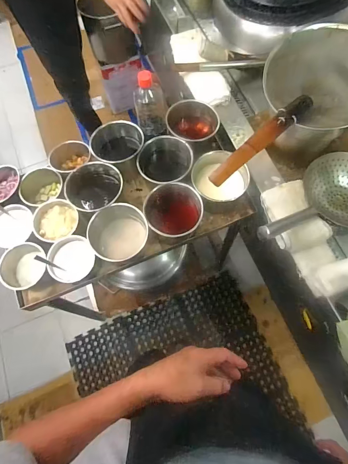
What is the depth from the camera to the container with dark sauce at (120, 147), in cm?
88.4
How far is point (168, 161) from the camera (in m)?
0.794
